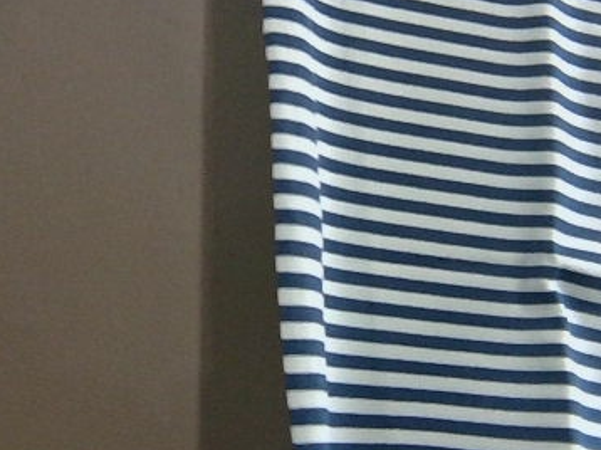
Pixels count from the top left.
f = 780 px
**Question:** Report the depth value at the spot at (391, 193).
1: 111 mm
2: 61 mm
3: 366 mm
4: 202 mm
**Answer:** 4

**Question:** Depth estimate for the spot at (538, 81), please.
1: 779 mm
2: 215 mm
3: 409 mm
**Answer:** 2

**Question:** Range to the spot at (398, 408)?
1: 192 mm
2: 91 mm
3: 408 mm
**Answer:** 1

**Question:** Estimate how far from the lens the spot at (262, 120) is.
1: 280 mm
2: 413 mm
3: 128 mm
4: 189 mm
**Answer:** 4

**Question:** depth of the spot at (240, 289)
1: 118 mm
2: 185 mm
**Answer:** 2

**Question:** Find the distance between the spot at (531, 109) and the camera.
1: 213 mm
2: 130 mm
**Answer:** 1

**Question:** Camera distance of the spot at (386, 71)?
1: 116 mm
2: 206 mm
3: 364 mm
4: 645 mm
**Answer:** 2

